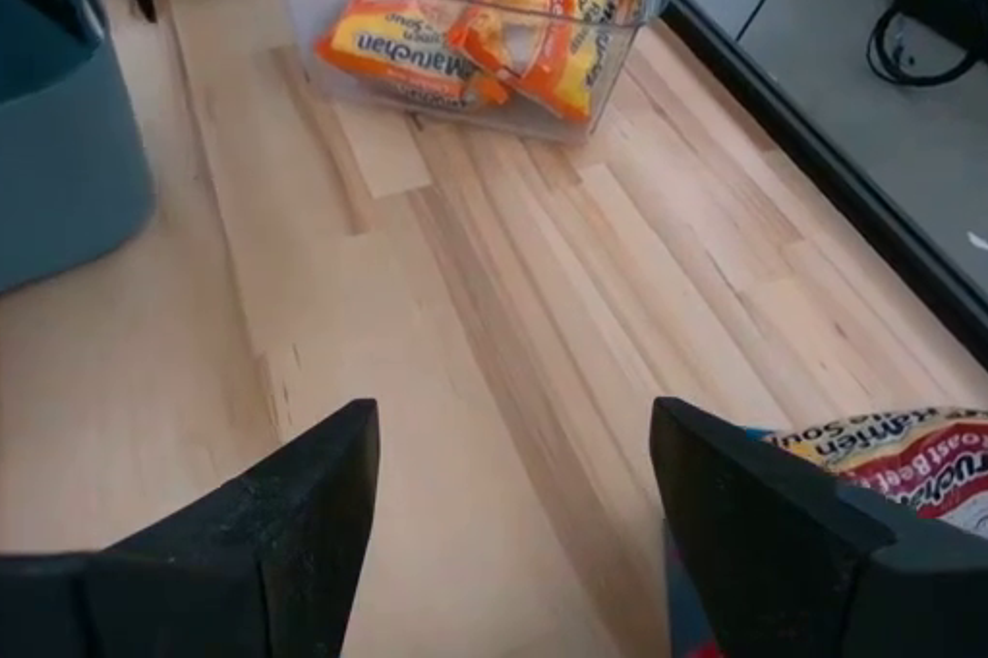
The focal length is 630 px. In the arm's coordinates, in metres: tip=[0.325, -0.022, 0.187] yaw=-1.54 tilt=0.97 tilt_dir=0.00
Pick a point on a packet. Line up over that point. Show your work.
Packet: pixel (383, 45)
Going straight down, the gripper lands at: (471, 618)
Gap right in the picture ~ -0.061 m
Gap up in the picture ~ 0.345 m
Picture right, in the arm's axes = (cos(yaw), sin(yaw)) = (cos(-1.54), sin(-1.54)) = (0.031, -1.000)
Picture up, in the arm's axes = (-sin(yaw), cos(yaw)) = (1.000, 0.031)
Move = gap right * picture right + gap up * picture up = -0.061 * (0.031, -1.000) + 0.345 * (1.000, 0.031) = (0.343, 0.072) m
New position = tip + move = (0.325, -0.022) + (0.343, 0.072) = (0.668, 0.050) m
Length of the move = sqrt(0.343**2 + 0.072**2) = 0.350 m
Lined up before the move (within 0.02 m)? 0.350 >= 0.02, so no
